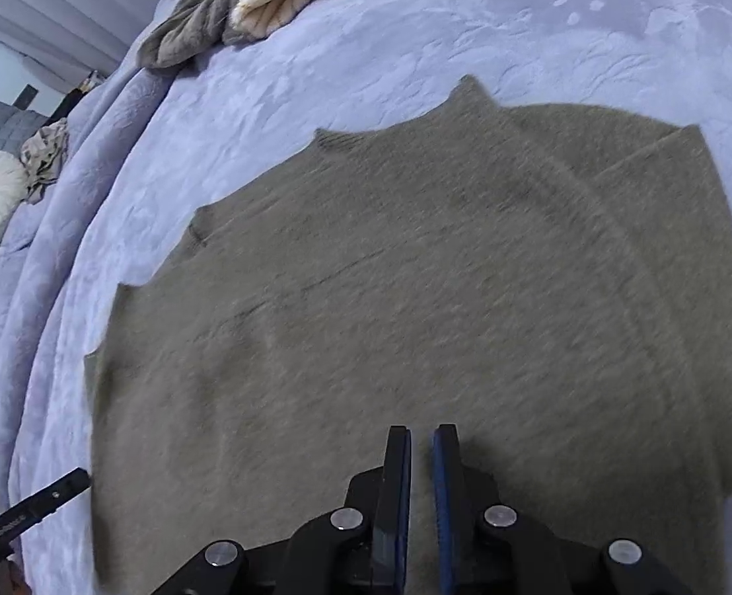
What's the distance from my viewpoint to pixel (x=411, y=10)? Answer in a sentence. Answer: From the lens, pixel (x=411, y=10) is about 23.9 cm away.
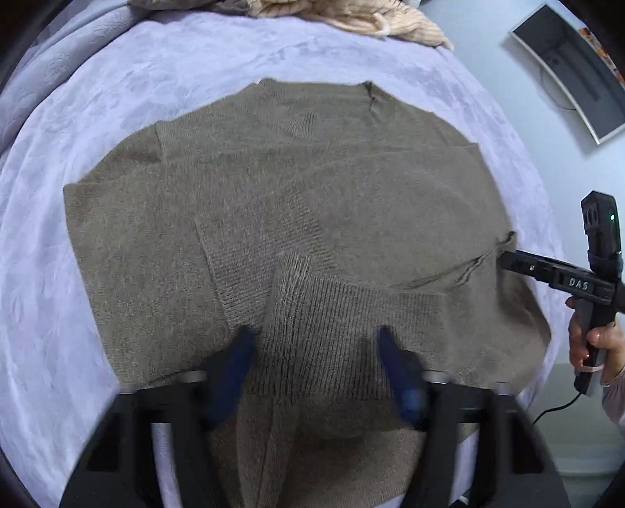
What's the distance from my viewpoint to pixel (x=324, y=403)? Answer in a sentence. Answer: From the lens, pixel (x=324, y=403) is about 14.0 cm away.
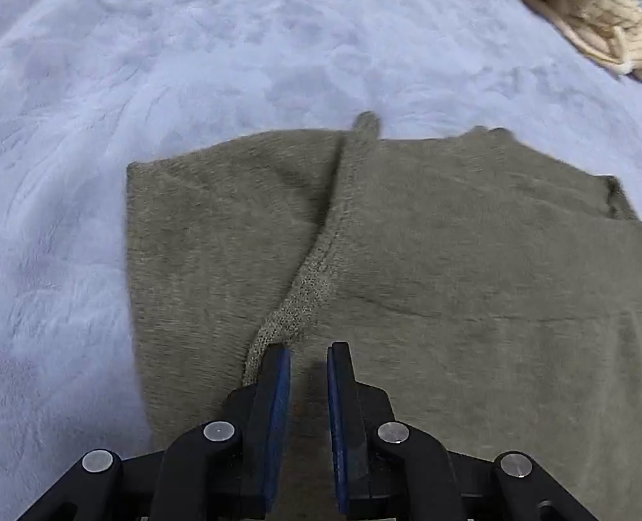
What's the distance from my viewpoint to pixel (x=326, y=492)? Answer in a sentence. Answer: From the lens, pixel (x=326, y=492) is about 12.2 cm away.
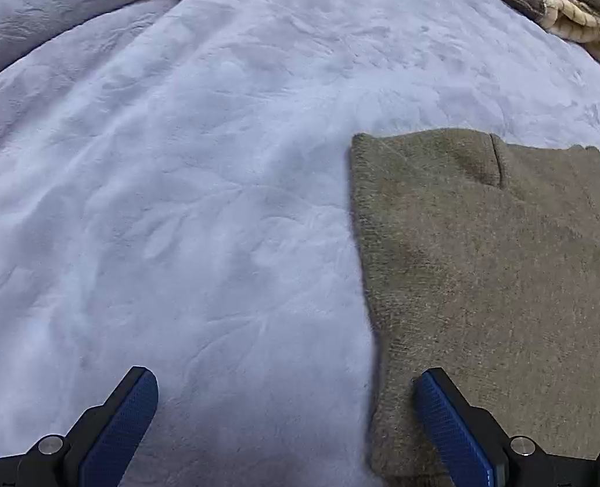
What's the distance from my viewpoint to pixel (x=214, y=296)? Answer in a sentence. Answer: From the lens, pixel (x=214, y=296) is about 14.0 cm away.
